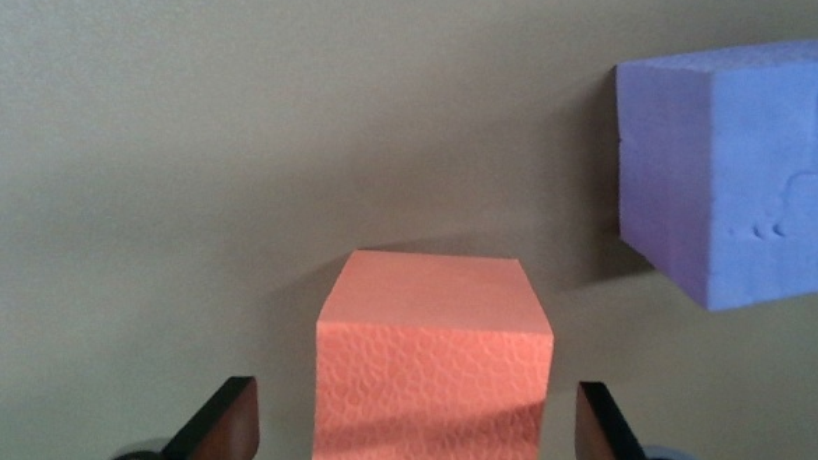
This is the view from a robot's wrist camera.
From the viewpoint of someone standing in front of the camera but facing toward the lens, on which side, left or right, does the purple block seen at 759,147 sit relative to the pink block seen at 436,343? left
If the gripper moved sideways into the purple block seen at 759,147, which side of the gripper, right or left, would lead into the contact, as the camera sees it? right
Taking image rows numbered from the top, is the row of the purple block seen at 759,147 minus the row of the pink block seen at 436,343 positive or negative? negative
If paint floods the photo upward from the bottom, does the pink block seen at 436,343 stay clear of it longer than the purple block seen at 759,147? no
